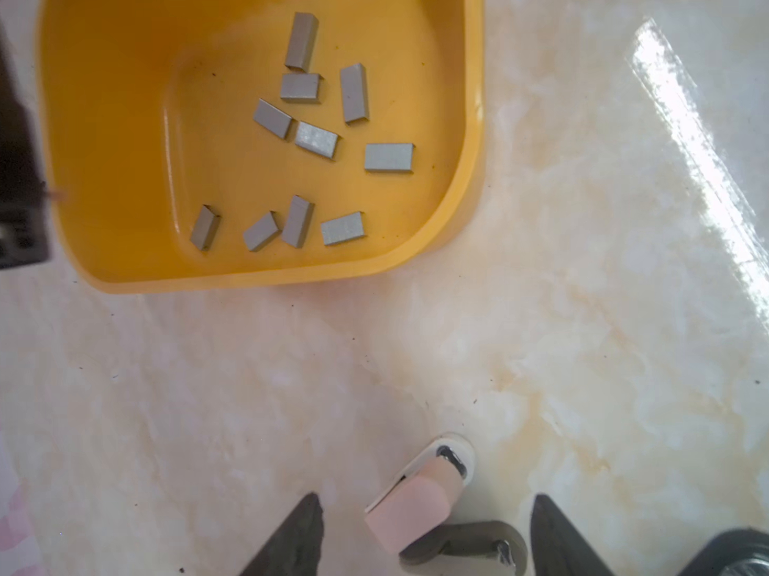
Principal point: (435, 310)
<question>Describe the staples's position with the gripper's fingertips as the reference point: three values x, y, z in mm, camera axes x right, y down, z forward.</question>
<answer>[-61, -144, 107]</answer>
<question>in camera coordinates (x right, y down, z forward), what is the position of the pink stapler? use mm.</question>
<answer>[-5, 87, 165]</answer>
